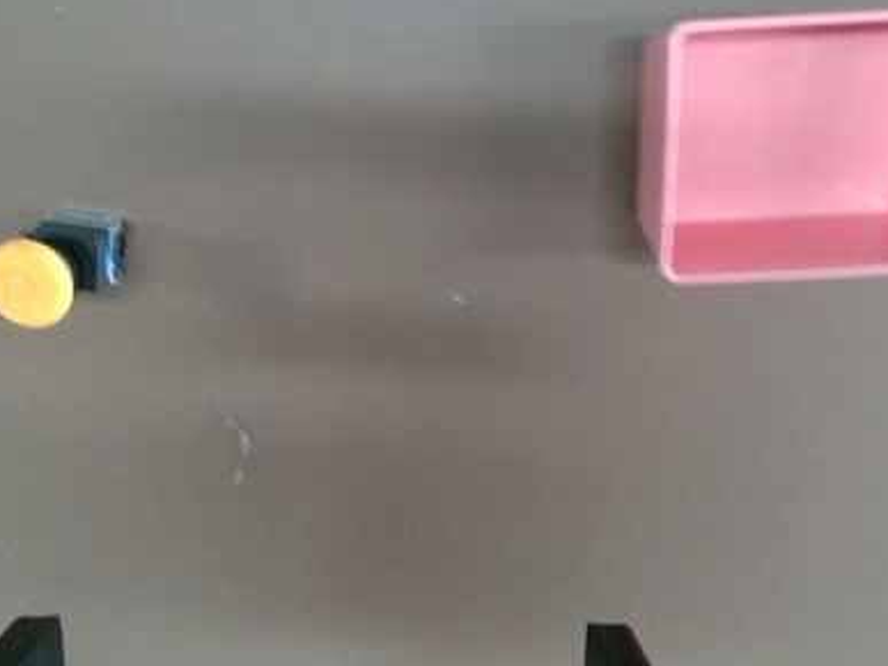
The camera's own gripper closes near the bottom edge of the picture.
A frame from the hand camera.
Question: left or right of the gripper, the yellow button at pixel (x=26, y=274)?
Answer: left

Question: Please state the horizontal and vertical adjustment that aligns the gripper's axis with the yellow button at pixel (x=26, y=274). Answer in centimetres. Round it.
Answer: left: 14 cm / up: 5 cm

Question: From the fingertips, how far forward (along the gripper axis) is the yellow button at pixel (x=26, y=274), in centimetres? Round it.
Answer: 23 cm

